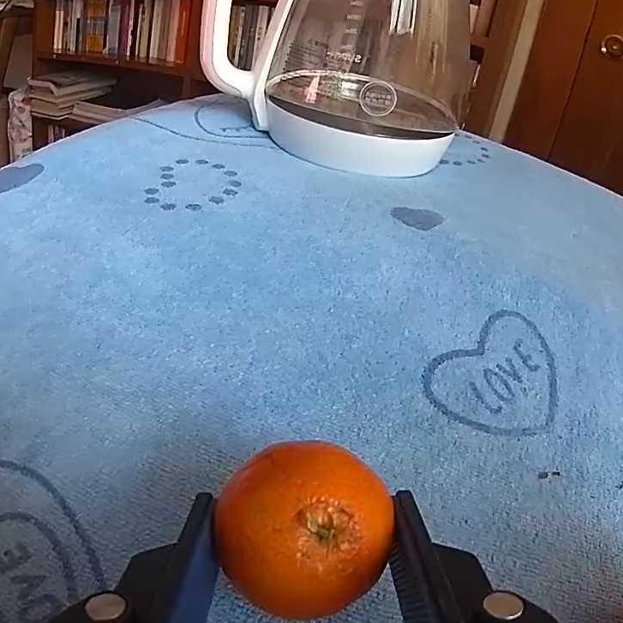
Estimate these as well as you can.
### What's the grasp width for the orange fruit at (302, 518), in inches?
around 1.5 inches

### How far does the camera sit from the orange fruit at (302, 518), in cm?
around 9.8 centimetres

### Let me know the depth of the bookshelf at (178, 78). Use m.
around 1.475 metres

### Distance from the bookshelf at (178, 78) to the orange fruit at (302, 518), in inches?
around 68.2 inches

